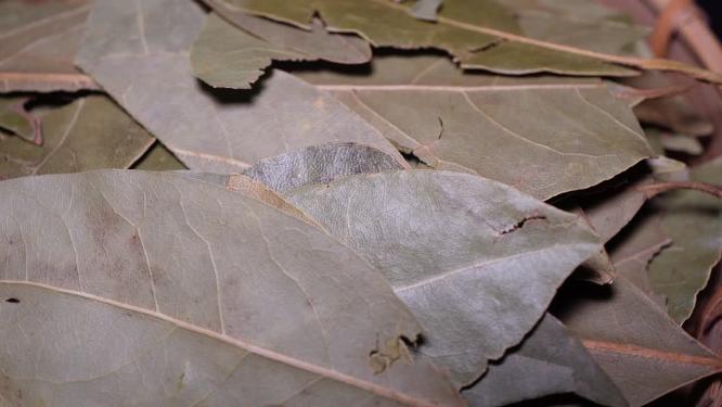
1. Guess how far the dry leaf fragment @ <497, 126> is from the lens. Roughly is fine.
141 mm
